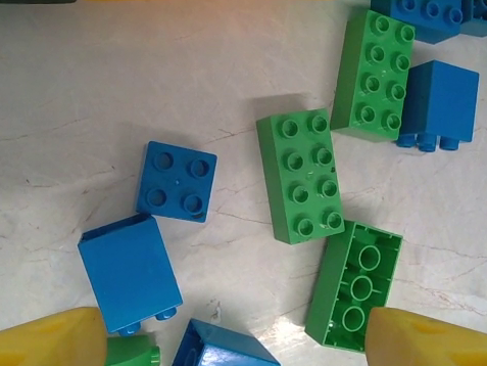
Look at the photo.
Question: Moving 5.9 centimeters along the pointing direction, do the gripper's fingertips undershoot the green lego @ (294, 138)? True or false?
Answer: True.

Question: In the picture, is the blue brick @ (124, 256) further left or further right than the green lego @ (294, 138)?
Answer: Left.

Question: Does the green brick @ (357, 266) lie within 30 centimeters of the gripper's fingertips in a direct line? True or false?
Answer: True.

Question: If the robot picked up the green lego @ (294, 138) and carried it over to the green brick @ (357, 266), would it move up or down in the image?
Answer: Down.

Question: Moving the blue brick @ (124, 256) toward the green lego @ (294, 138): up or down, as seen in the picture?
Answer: Up.

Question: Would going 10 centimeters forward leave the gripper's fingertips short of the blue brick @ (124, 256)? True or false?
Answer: False.

